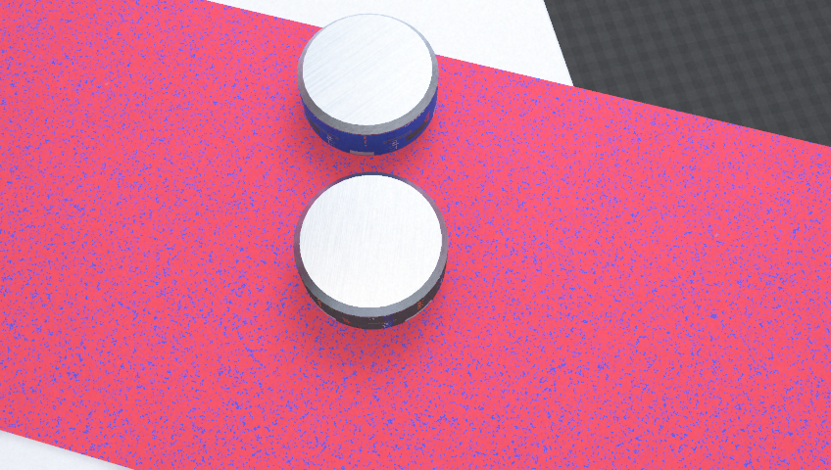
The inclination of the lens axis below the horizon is 69°.
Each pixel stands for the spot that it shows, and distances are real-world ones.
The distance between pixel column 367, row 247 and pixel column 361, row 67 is 4.5 inches.
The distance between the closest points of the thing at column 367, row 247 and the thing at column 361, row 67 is 0.9 inches.
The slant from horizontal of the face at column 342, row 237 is 0°.
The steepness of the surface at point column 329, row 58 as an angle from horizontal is 0°.
